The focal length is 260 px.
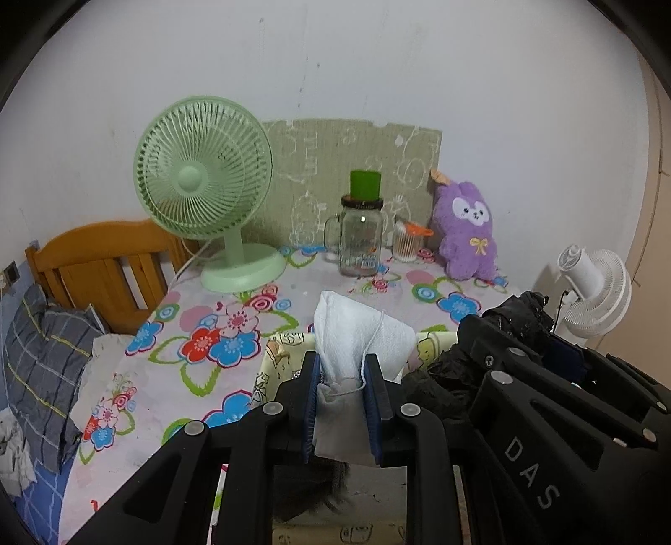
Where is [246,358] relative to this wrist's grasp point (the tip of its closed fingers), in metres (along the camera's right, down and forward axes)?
(-0.115, 0.048, 0.174)

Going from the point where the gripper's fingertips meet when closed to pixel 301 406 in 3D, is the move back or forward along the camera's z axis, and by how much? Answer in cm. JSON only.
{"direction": "back", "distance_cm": 5.2}

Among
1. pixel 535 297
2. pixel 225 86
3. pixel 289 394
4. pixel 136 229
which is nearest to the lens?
pixel 289 394

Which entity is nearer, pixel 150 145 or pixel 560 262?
pixel 150 145

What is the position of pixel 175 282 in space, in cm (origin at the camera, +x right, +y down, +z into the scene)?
(-32.9, -2.2, 44.7)

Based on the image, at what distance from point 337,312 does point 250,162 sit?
263 mm

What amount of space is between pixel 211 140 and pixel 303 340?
0.877 ft

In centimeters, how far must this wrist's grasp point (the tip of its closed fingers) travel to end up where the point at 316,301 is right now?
27.9

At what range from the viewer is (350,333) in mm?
128

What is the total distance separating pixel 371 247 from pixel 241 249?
0.24m

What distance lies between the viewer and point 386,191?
20.51 inches

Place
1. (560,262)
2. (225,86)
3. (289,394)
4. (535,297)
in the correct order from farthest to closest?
(560,262) → (225,86) → (535,297) → (289,394)

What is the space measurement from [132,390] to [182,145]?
12.68 inches

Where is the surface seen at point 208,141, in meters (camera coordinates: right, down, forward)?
(-0.163, -0.189, 0.252)

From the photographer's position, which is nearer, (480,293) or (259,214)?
(480,293)

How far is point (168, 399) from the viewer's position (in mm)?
238

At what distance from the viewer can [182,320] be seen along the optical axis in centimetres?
35.7

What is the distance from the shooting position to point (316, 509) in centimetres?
15.8

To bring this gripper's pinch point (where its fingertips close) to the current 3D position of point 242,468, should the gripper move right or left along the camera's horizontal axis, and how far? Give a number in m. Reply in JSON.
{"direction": "left", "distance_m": 0.023}

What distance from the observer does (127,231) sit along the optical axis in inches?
18.90

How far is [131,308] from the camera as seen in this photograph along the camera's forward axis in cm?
62.7

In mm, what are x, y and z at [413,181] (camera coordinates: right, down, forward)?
(162, -242, 507)

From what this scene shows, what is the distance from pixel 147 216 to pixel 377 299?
580mm

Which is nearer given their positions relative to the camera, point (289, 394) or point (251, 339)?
point (289, 394)

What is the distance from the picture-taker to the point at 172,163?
0.25 metres

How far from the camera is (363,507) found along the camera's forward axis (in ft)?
0.52

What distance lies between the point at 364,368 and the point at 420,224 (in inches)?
20.59
